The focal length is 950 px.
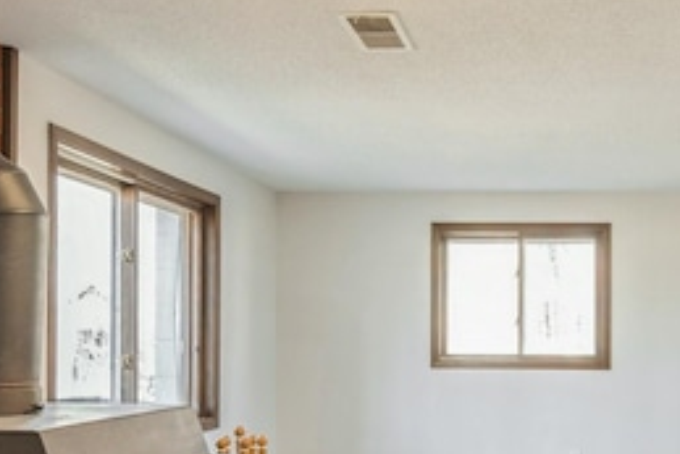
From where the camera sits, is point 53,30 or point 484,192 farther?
point 484,192

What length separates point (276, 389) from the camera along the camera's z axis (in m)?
6.52

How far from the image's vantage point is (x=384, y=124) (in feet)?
14.5

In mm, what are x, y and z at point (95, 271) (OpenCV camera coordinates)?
(-1036, 210, 4434)

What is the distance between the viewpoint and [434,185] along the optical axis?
6087 mm

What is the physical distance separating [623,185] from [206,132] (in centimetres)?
257

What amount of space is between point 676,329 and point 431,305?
1639 millimetres

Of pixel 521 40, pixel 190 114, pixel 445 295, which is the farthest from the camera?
pixel 445 295

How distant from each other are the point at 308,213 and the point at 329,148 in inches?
64.5

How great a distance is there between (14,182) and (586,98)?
7.10 ft

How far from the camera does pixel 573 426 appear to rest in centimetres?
603

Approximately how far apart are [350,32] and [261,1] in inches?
13.5

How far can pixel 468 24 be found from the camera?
2.97 metres

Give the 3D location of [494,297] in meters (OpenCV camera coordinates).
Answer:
(1.05, 0.47, 6.33)

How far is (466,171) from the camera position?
558 cm

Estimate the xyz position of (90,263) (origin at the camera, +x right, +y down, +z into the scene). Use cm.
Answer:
(-105, 17, 439)

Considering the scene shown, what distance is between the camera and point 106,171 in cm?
443

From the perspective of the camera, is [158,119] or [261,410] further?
[261,410]

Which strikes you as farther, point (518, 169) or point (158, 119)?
point (518, 169)

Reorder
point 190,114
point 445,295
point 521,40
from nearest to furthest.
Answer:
1. point 521,40
2. point 190,114
3. point 445,295

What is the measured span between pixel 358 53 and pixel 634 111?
1299 mm

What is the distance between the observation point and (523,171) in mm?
5503

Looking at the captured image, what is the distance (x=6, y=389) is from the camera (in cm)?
252
